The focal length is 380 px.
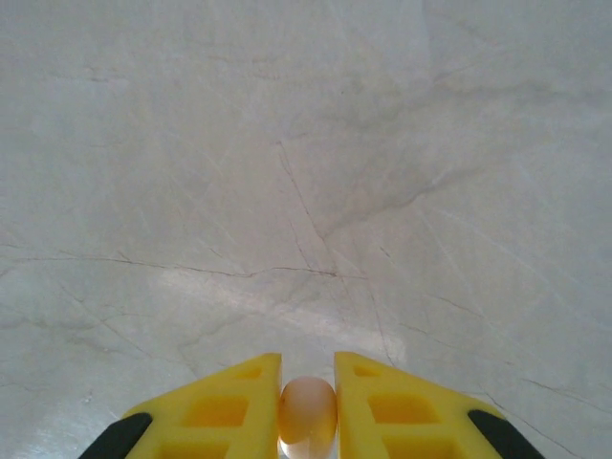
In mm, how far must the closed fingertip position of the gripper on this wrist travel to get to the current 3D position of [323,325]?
73

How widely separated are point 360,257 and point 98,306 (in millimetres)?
134

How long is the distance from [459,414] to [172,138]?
141 mm

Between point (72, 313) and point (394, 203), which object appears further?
point (72, 313)

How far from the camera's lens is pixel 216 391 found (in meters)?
0.071

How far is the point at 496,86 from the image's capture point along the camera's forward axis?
0.417 ft

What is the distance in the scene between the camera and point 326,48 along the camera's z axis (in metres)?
0.134

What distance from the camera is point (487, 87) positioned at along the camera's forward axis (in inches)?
5.03

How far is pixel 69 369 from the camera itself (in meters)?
0.204

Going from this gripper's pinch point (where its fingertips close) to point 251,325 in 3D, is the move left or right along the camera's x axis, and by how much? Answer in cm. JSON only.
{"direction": "left", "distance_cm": 2.4}

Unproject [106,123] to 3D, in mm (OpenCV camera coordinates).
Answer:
(-83, -46, 160)

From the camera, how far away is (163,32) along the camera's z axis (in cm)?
14.4

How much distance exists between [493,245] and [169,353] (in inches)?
6.14

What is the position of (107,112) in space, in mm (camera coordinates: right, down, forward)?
(-82, -50, 158)

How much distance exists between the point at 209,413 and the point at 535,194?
0.128 meters

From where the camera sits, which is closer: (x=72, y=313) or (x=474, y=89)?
(x=474, y=89)

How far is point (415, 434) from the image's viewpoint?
0.057m

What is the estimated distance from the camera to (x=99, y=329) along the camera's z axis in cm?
19.1

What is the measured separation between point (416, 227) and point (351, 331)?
0.054 metres

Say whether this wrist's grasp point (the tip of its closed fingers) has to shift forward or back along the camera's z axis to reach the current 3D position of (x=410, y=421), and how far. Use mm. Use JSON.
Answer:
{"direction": "back", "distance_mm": 21}

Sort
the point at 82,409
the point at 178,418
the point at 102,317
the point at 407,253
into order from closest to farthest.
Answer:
the point at 178,418, the point at 407,253, the point at 102,317, the point at 82,409

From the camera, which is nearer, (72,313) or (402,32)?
(402,32)

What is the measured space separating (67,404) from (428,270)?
211 mm

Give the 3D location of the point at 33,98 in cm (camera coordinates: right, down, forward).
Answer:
(-11.7, -5.8, 16.3)

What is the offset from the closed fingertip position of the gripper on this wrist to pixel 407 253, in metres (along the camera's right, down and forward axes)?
(0.041, -0.026, 0.056)

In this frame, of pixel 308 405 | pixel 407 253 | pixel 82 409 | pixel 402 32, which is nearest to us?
pixel 308 405

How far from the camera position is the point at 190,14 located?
14.1 cm
